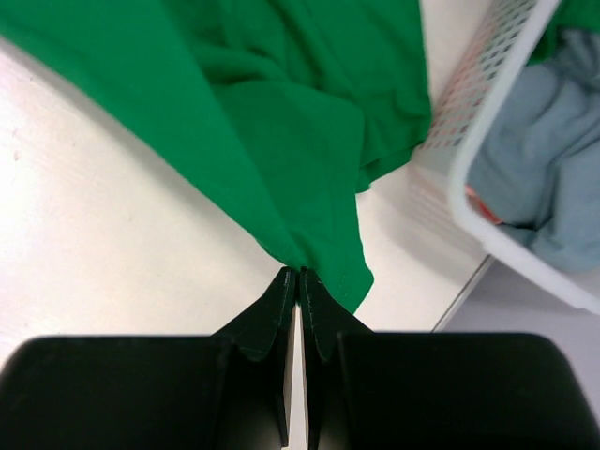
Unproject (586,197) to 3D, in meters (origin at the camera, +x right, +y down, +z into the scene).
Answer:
(0.230, -0.021, 0.290)

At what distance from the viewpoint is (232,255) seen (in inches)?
12.10

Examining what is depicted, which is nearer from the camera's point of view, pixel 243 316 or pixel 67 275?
pixel 243 316

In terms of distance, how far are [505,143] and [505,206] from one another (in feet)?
0.178

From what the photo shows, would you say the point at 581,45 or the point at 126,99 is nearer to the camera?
the point at 126,99

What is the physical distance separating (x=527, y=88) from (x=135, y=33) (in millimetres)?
282

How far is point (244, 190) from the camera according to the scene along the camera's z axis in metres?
0.191

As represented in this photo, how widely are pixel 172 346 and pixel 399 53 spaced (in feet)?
1.070

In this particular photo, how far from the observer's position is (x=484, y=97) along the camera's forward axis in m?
0.252

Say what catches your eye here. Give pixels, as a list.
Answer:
- basket (473, 104)

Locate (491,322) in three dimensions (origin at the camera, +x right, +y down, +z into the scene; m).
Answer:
(0.225, 0.114, 0.423)

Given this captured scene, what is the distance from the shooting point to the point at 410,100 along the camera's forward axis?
315 millimetres

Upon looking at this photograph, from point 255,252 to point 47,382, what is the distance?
0.928 feet

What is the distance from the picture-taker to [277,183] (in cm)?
24.9

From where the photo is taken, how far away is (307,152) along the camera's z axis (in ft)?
0.845

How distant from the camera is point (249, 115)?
25.6cm

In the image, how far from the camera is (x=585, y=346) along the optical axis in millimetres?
345

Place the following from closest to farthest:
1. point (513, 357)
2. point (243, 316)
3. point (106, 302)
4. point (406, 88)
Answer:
point (513, 357)
point (243, 316)
point (106, 302)
point (406, 88)
